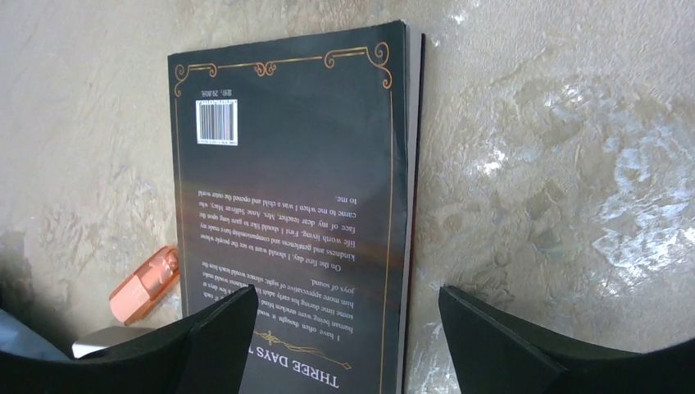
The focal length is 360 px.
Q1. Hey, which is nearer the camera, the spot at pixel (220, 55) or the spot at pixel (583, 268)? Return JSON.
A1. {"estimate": "spot at pixel (583, 268)"}

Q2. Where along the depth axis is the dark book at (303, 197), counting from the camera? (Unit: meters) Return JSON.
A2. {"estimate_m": 0.170}

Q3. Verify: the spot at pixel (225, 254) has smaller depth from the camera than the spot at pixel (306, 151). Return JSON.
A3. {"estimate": false}

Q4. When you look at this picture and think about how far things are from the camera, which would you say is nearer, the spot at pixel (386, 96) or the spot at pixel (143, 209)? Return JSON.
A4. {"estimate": "spot at pixel (386, 96)"}

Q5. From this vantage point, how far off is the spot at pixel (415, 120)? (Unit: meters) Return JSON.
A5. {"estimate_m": 0.147}

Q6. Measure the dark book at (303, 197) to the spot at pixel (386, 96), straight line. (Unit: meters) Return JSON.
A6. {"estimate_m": 0.061}

